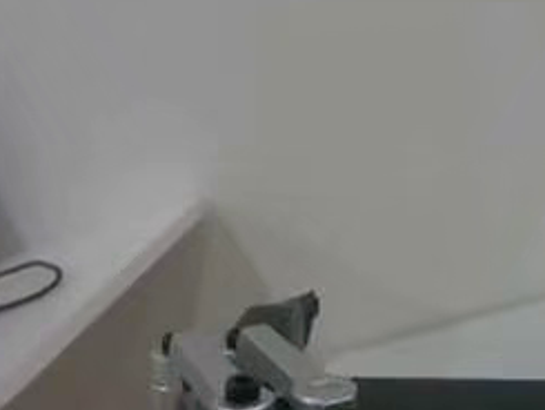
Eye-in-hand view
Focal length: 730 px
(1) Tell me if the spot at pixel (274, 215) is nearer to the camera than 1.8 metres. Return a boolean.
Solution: True
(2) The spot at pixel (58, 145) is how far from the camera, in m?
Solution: 0.827 metres
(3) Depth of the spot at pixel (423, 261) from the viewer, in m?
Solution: 0.742 metres
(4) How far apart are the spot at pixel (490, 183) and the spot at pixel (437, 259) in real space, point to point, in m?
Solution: 0.098 metres
